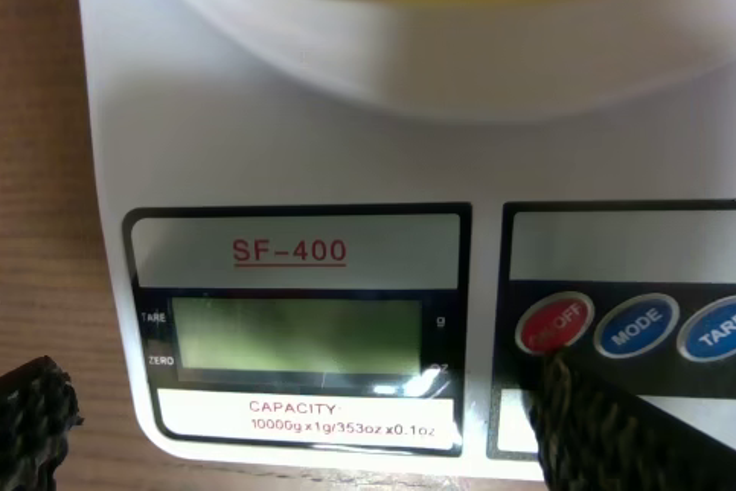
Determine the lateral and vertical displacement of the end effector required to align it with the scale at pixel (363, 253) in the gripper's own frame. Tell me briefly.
You'd move 1.2 centimeters to the right and 2.4 centimeters up.
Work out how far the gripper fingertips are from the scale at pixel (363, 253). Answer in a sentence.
The separation between the fingertips and the scale at pixel (363, 253) measures 2.9 centimeters.
